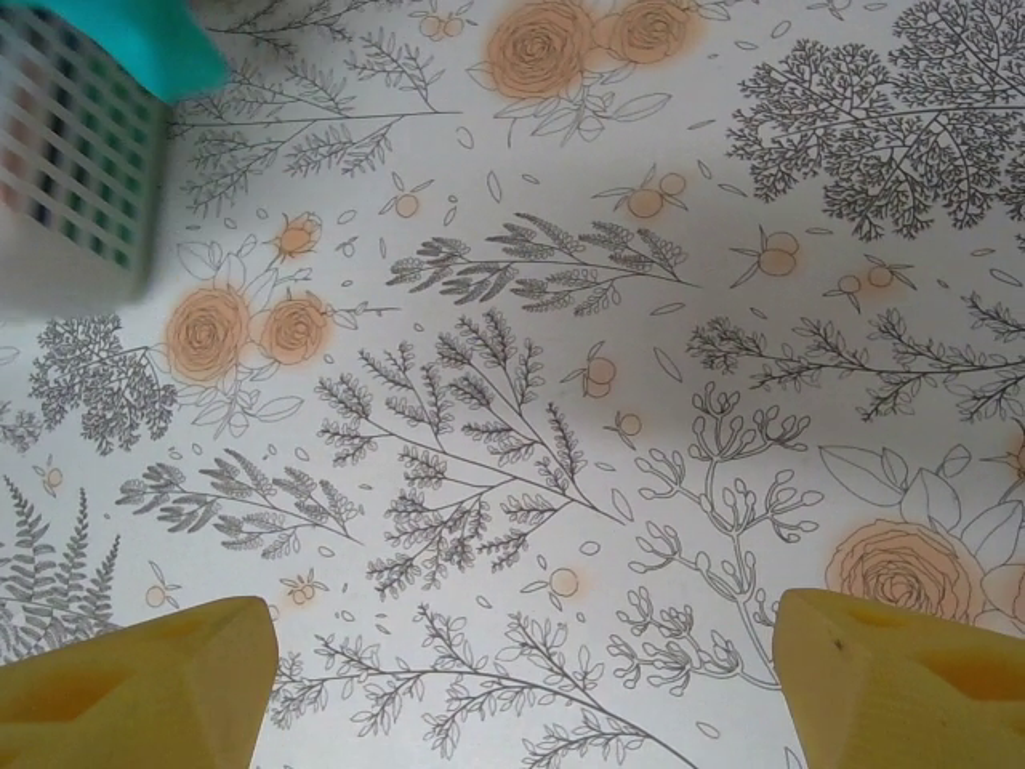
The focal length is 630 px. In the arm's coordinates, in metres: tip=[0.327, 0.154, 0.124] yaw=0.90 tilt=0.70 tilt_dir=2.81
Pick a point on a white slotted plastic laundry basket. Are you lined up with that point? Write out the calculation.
White slotted plastic laundry basket: pixel (84, 132)
Going straight down, the gripper lands at: (615, 569)
Offset right in the picture ≈ -0.186 m
Offset up in the picture ≈ 0.160 m
Picture right, in the arm's axes = (cos(yaw), sin(yaw)) = (cos(0.90), sin(0.90)) = (0.622, 0.783)
Picture up, in the arm's axes = (-sin(yaw), cos(yaw)) = (-0.783, 0.622)
Move = offset right × picture right + offset up × picture up = -0.186 × (0.622, 0.783) + 0.160 × (-0.783, 0.622) = (-0.241, -0.046) m
Target = tip + move = (0.327, 0.154) + (-0.241, -0.046) = (0.086, 0.108) m
Distance to move = √((-0.241)² + (-0.046)²) = 0.245 m
Lined up (within 0.02 m)? 0.245 ≥ 0.02, so no
